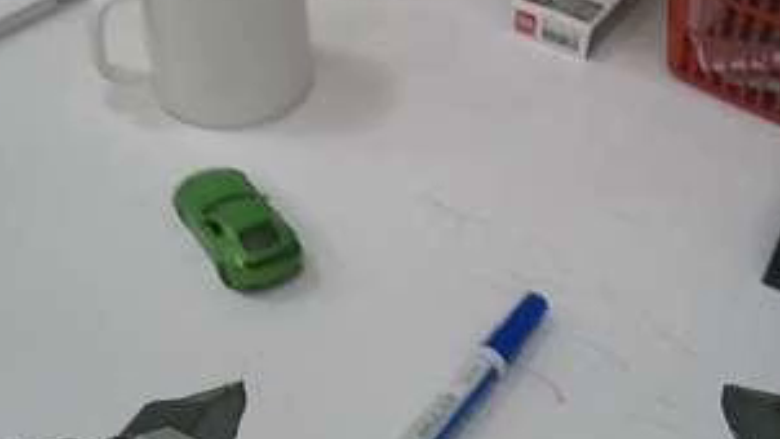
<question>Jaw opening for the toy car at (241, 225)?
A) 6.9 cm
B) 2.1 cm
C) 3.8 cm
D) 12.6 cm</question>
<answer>C)</answer>
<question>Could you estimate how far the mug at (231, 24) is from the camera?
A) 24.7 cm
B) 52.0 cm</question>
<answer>B)</answer>
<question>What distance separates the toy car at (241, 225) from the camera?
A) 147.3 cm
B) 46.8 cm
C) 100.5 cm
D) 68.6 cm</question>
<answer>B)</answer>
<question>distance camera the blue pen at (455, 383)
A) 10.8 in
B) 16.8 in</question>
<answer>B)</answer>
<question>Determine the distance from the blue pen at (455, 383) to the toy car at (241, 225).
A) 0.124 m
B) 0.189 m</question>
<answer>A)</answer>
